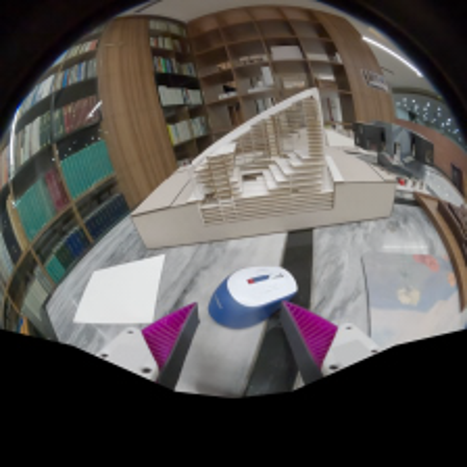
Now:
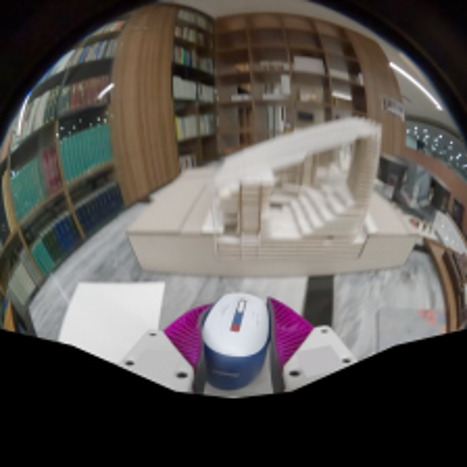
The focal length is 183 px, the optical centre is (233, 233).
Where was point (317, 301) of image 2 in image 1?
[296, 249]
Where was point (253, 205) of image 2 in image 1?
[220, 172]
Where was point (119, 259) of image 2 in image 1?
[128, 246]
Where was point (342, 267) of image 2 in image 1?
[321, 221]
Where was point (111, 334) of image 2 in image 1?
[119, 301]
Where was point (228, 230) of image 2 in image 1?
[208, 198]
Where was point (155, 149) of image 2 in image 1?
[152, 156]
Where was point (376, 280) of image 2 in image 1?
[359, 229]
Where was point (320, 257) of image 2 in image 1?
[292, 211]
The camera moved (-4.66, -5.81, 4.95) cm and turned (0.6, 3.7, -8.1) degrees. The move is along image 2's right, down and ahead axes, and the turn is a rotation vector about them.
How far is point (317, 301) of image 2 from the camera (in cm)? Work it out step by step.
Same point in image 1: (296, 249)
Lens distortion: too large to triangulate
Estimated depth ≈ 23.6 cm
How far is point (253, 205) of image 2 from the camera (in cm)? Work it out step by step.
Same point in image 1: (220, 172)
Lens distortion: small
Corrected for the turn = (220, 172) rotated by (-0.6, -3.7, 8.1) degrees = (217, 172)
Parallax in x = 217 − 253 = -36 px
Pixels from centre = 217 − 233 = -16 px
Depth = (focal length × move right − pixels from centre × move ahead) ÷ parallax = (183 × (-4.66) − (-16) × 4.95) ÷ (-36) = (-852.78 − (-79.2)) ÷ (-36) = -773.58 ÷ (-36) = 21.5 cm
